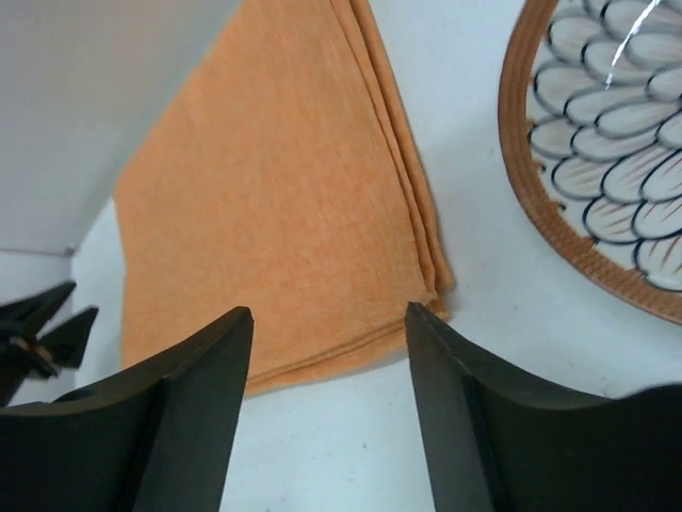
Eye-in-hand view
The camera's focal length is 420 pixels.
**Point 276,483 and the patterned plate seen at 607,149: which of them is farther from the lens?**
point 276,483

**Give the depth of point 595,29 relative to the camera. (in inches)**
7.8

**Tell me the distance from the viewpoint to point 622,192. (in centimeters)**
18.1

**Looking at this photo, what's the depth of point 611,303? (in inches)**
7.6

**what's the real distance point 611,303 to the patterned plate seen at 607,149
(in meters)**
0.070

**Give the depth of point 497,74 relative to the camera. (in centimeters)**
24.2

